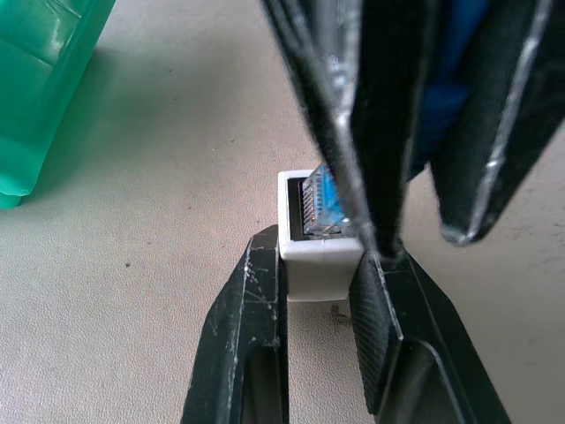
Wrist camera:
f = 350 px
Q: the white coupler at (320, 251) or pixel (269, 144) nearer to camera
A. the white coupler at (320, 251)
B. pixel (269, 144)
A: A.
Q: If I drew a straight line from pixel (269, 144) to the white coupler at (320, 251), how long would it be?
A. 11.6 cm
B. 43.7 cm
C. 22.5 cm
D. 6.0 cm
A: D.
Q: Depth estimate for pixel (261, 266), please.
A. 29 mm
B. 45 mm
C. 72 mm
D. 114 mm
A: C.
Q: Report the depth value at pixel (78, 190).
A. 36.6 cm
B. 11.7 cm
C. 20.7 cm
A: B.
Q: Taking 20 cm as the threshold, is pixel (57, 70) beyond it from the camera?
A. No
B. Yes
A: A.
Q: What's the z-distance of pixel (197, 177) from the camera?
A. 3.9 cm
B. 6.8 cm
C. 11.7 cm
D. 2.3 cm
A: C.
